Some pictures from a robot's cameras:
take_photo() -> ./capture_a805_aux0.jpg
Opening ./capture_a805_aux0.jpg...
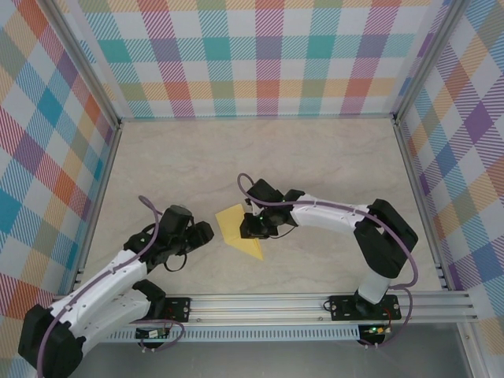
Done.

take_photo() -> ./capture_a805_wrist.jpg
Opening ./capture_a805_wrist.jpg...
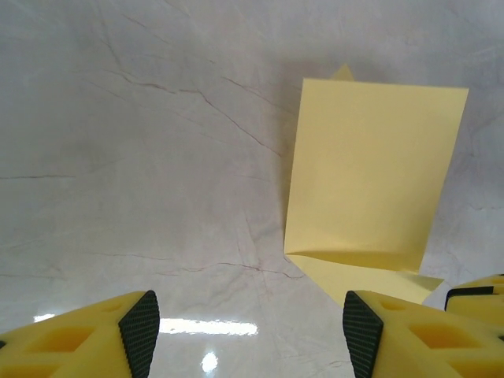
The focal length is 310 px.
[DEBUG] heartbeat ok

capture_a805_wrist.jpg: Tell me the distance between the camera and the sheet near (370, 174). 7.1 inches
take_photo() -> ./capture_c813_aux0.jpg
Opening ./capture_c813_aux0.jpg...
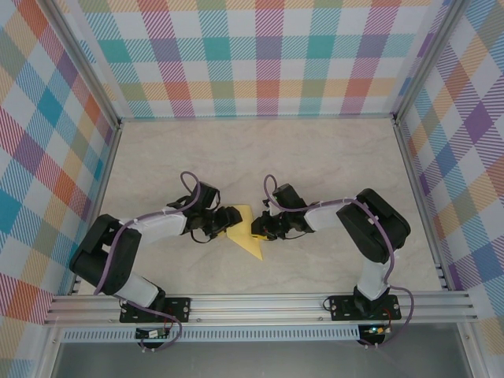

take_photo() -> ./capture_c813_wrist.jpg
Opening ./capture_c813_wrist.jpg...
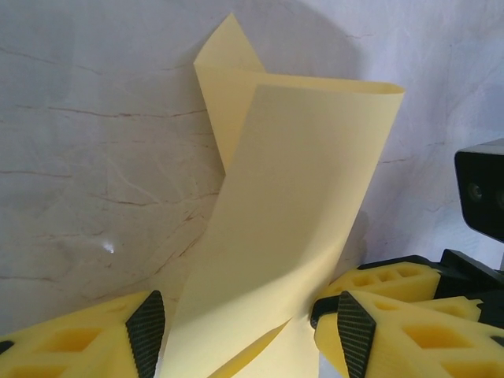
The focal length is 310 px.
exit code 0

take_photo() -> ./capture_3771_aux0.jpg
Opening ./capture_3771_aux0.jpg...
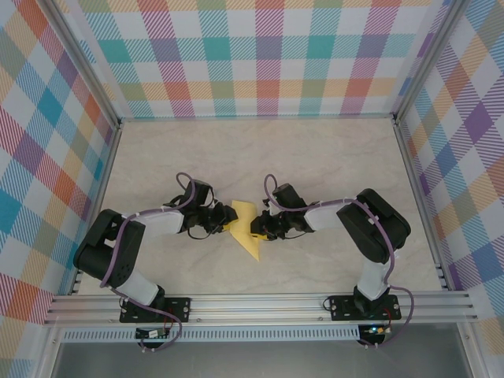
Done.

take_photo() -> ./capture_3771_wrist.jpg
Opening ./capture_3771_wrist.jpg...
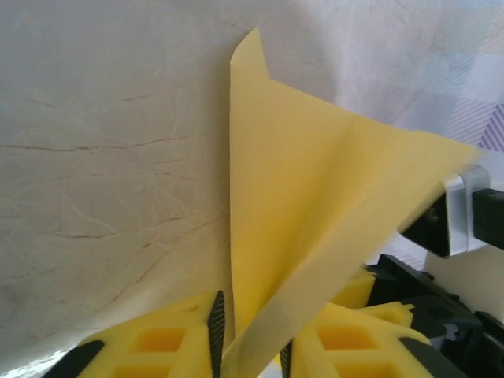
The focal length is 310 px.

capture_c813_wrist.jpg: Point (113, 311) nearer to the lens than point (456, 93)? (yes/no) yes
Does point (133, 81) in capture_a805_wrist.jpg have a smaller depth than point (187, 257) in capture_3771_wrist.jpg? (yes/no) no
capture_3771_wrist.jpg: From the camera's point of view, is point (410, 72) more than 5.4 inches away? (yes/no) yes
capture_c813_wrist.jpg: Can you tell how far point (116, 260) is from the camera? 3.4 inches
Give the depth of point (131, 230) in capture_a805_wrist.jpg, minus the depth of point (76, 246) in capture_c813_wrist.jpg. 2.7 inches
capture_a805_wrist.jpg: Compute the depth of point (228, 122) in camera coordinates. 6.5 inches
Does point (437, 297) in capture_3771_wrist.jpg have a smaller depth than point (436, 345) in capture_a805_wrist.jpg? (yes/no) no
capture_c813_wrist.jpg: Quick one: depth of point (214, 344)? 3.8 inches
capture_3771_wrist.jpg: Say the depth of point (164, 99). 3.1 inches
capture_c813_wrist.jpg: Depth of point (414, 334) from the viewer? 2.8 inches
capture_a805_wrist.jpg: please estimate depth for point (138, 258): 5.8 inches
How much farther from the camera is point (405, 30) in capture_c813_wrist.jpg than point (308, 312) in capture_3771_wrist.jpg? 2.6 inches
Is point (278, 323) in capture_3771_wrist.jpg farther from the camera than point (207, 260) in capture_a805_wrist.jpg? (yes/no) no
